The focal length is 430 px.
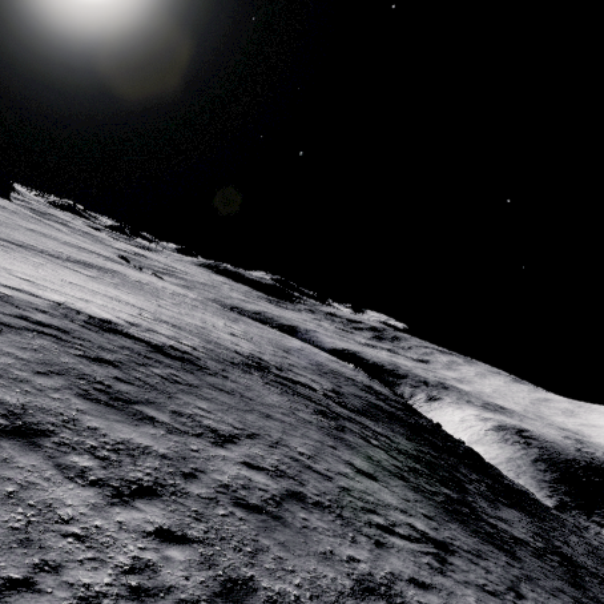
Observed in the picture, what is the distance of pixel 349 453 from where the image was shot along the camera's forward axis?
644 inches

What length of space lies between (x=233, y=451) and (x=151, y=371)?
417 centimetres

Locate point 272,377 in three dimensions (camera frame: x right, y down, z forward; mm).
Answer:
(-1621, 3719, 21672)

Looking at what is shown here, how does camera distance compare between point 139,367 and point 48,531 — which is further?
point 139,367

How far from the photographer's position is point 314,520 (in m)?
9.54

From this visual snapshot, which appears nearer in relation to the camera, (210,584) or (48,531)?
(48,531)

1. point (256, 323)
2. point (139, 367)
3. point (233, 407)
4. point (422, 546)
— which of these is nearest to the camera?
point (422, 546)

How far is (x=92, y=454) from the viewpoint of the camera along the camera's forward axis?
7.34m

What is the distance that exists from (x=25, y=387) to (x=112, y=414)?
182cm

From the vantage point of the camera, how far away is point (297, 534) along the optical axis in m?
8.57

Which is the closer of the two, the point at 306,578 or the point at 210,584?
the point at 210,584

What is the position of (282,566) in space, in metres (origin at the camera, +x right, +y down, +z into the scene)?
(-0.36, 4.23, 7.28)

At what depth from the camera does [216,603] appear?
5.67 metres

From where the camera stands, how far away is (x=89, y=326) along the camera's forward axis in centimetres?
1463

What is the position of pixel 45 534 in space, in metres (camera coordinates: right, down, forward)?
(-3.15, 2.82, 5.20)

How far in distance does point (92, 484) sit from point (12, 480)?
1171 millimetres

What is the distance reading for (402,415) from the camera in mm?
31041

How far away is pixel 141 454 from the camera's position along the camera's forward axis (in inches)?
323

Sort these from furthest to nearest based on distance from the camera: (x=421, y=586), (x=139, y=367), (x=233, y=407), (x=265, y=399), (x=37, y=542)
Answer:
(x=265, y=399) → (x=233, y=407) → (x=139, y=367) → (x=421, y=586) → (x=37, y=542)

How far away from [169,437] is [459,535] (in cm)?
1038

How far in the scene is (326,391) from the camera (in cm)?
2531

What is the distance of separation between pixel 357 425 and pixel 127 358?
12.4 meters

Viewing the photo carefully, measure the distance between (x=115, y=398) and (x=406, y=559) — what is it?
25.0ft
